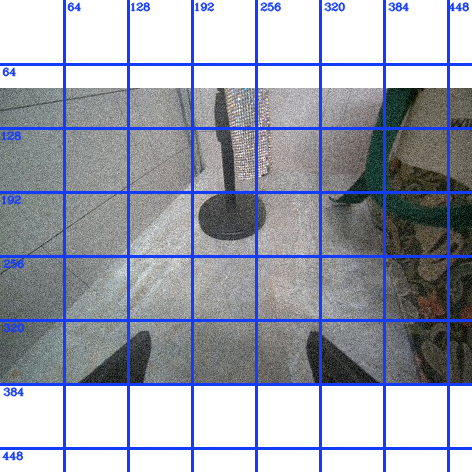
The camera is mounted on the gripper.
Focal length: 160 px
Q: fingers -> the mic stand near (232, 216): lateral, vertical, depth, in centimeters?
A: It's 0.3 centimeters right, 0.3 centimeters up and 18.2 centimeters forward.
